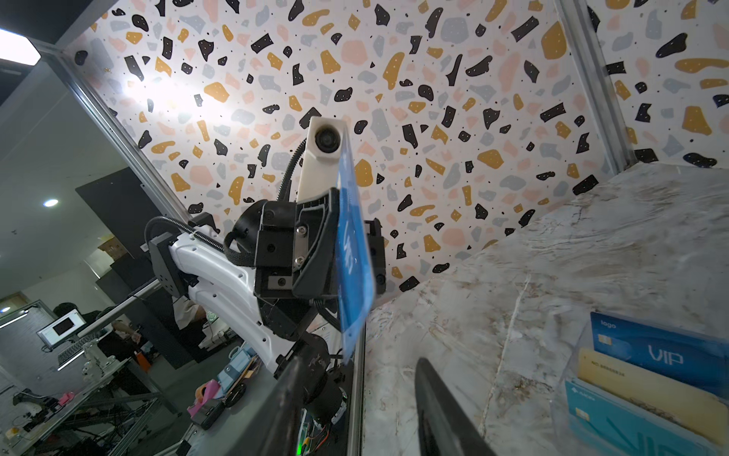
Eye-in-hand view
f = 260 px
In the real scene, the surface at (660, 291) and the surface at (567, 120) are separated by 423 mm, point to point.
The camera is separated from the surface at (532, 230) by 577 mm.
The distance between the lens and the surface at (566, 53) is 565 mm.
The range from the camera to the surface at (604, 367) is 250 mm.
The camera depth at the surface at (475, 369) is 384 mm.
The surface at (412, 412) lies at roughly 387 mm from the camera.
